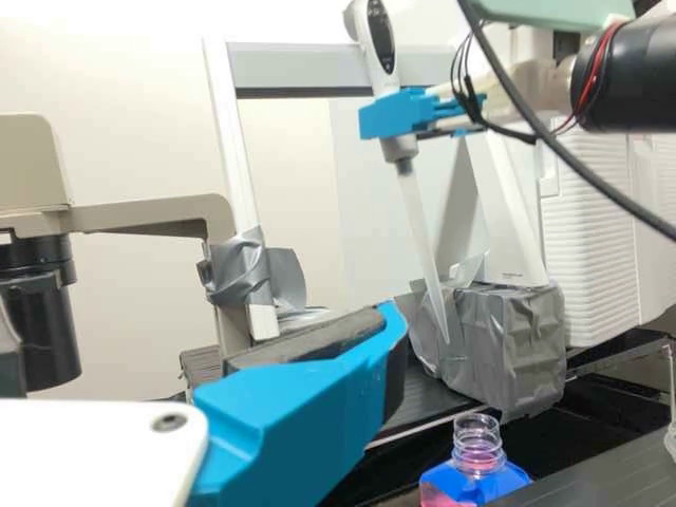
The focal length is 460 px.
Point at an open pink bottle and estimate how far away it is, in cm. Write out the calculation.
Position in the image: (475, 465)
Opposite edges: (420, 484), (501, 447)
Apparent size = sqrt((501 - 420)^2 + (484 - 447)^2) = 89 px
Real size: about 7.4 cm
Depth = focal length * real size / apparent size = 460 * 7.4 / 89 = 38.2 cm
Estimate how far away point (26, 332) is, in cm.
33.4
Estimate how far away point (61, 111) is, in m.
1.00
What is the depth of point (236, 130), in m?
0.41
